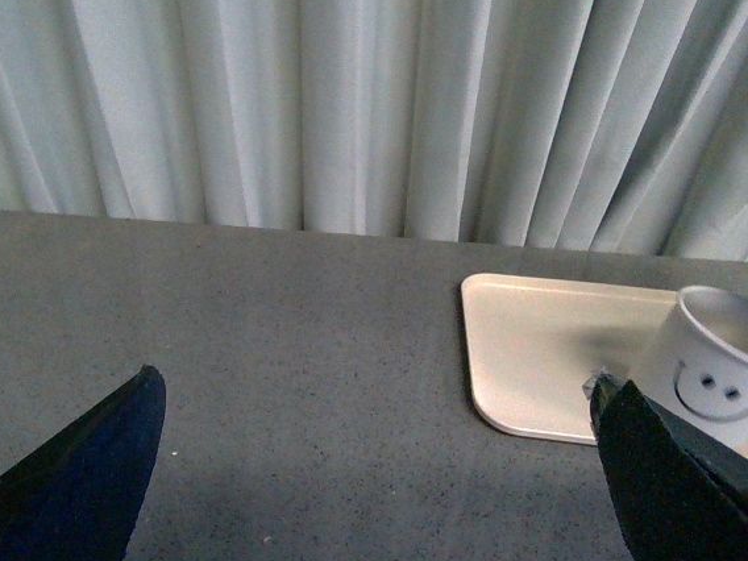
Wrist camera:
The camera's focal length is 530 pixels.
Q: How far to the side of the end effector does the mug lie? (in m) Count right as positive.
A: 0.255
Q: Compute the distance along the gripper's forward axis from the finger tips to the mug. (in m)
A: 0.214
